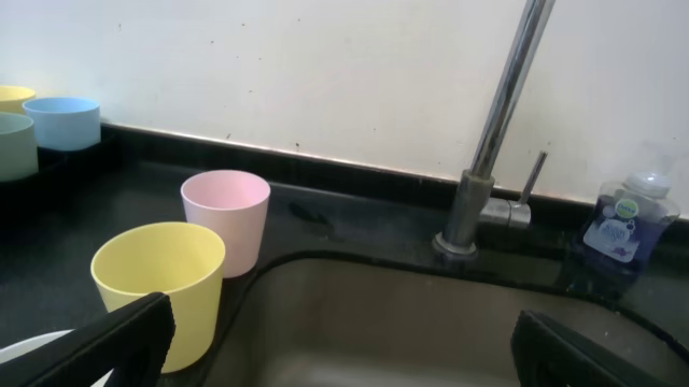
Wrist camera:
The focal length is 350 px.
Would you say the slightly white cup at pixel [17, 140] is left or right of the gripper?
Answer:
left
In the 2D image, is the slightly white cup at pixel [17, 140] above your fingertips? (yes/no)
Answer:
Yes
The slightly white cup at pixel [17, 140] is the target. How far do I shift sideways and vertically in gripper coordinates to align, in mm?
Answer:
335 to the left, then 41 down
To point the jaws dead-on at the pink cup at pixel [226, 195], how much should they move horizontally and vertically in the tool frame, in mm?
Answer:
118 to the left, then 85 down
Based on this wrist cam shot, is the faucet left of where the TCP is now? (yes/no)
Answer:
No
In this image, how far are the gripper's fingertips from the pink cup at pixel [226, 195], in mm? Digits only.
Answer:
274
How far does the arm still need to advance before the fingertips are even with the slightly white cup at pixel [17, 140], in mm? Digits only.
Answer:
264
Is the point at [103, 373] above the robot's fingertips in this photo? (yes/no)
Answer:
No
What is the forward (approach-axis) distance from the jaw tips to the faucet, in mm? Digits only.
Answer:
275
